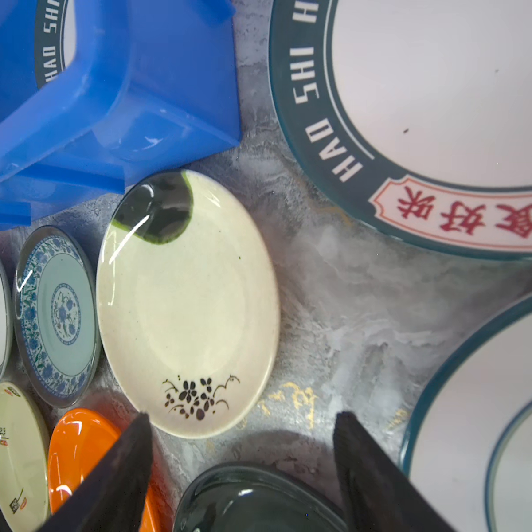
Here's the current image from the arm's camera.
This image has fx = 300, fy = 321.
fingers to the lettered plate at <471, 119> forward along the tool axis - 5.9 cm
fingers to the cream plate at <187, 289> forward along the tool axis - 11.0 cm
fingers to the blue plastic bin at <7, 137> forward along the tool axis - 6.2 cm
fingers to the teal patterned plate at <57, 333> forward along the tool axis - 16.9 cm
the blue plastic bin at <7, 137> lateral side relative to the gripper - left
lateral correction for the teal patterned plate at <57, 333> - left
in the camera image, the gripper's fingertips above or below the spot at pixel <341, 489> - above
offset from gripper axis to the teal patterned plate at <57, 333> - left 17.6 cm, then down 10.3 cm
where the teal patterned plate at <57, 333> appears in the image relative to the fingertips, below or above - above
